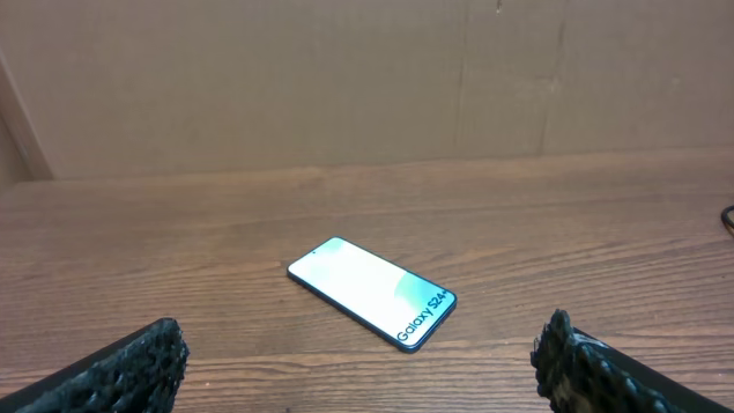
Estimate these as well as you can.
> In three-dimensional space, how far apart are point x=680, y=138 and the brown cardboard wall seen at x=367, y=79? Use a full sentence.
The 3D distance between point x=680, y=138 and the brown cardboard wall seen at x=367, y=79 comes to 55.0 cm.
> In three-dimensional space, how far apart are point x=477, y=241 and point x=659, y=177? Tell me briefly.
The 3D distance between point x=477, y=241 and point x=659, y=177 comes to 33.4 cm.
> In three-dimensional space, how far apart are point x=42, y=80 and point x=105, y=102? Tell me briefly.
The 3D distance between point x=42, y=80 and point x=105, y=102 comes to 8.7 cm.
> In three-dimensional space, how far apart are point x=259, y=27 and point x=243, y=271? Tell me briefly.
The 3D distance between point x=259, y=27 and point x=243, y=271 comes to 34.6 cm.
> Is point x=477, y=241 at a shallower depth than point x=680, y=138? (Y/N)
Y
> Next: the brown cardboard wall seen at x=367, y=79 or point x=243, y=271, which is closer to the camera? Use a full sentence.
Of the brown cardboard wall seen at x=367, y=79 and point x=243, y=271, the one in front from the camera's view is point x=243, y=271.
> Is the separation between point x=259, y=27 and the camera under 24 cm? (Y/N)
N
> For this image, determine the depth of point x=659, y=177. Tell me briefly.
The range from the camera to point x=659, y=177 is 54.1 cm.
